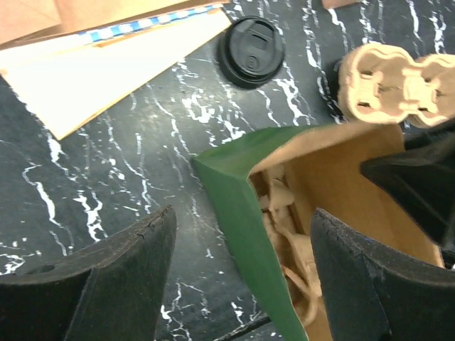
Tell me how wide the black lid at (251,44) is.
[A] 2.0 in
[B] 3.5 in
B
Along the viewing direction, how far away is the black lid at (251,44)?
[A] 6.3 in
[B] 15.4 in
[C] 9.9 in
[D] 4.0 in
B
